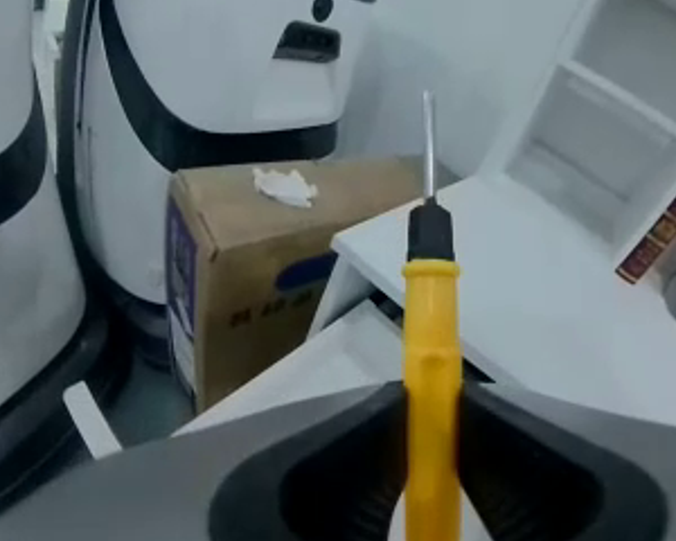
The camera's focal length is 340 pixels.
Report the depth value at the spot at pixel (535,199).
A) 566 mm
B) 871 mm
=> A) 566 mm
Determine whether the spot at pixel (557,424) is positioned at a distance of less than 110 mm from the camera.
A) Yes
B) No
=> A) Yes
which one closer to camera, the spot at pixel (226,120) or the spot at pixel (212,400)?
A) the spot at pixel (226,120)
B) the spot at pixel (212,400)
=> A) the spot at pixel (226,120)
Guess how far the spot at pixel (325,154) is from the lens.
A) 415 mm
B) 289 mm
C) 859 mm
D) 597 mm
=> C) 859 mm
Say the depth of the spot at pixel (300,409).
A) 229 mm
B) 59 mm
C) 93 mm
D) 146 mm
=> C) 93 mm
Quick one: depth of the spot at pixel (438,242)?
A) 109 mm
B) 391 mm
C) 206 mm
=> A) 109 mm
Calculate the distance from the spot at pixel (212,400) to the spot at pixel (300,409).
A) 1491 mm
B) 3175 mm
C) 701 mm
D) 6760 mm
=> C) 701 mm
